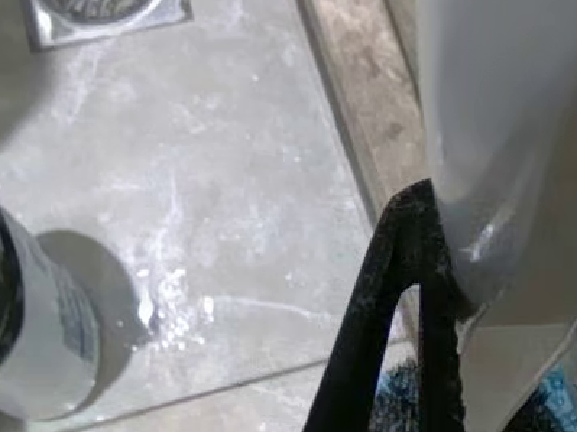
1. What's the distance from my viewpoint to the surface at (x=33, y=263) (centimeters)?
approximately 44.7 cm
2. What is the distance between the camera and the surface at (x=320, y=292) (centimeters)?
approximately 55.3 cm
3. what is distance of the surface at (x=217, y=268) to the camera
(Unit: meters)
approximately 0.560 m
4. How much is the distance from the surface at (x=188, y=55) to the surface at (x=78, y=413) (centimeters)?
approximately 23.2 cm
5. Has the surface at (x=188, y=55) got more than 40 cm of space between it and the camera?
yes
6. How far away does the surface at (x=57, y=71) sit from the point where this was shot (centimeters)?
approximately 61.0 cm
